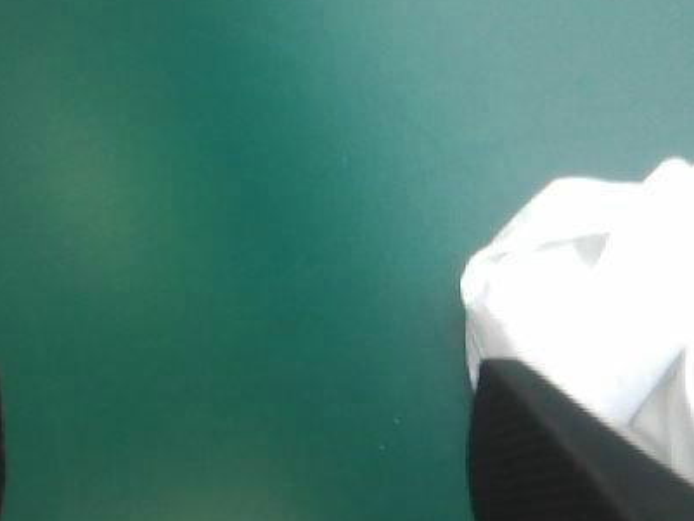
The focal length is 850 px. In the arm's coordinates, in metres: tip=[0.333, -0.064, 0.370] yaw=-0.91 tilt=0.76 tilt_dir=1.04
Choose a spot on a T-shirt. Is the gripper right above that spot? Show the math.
T-shirt: at (656, 324)
Spot straight below the gripper: (463, 460)
Gap right in the image ≈ 0.084 m
Gap up in the image ≈ 0.049 m
Image right, in the arm's axes = (cos(yaw), sin(yaw)) = (cos(-0.91), sin(-0.91)) = (0.614, -0.790)
Image up, in the arm's axes = (-sin(yaw), cos(yaw)) = (0.790, 0.614)
Move = gap right × image right + gap up × image up = 0.084 × (0.614, -0.790) + 0.049 × (0.790, 0.614) = (0.090, -0.036) m
New position = tip + move = (0.333, -0.064) + (0.090, -0.036) = (0.423, -0.100) m
Length of the move = √(0.090² + (-0.036)²) = 0.097 m
Lined up (within 0.02 m)? 0.097 ≥ 0.02, so no
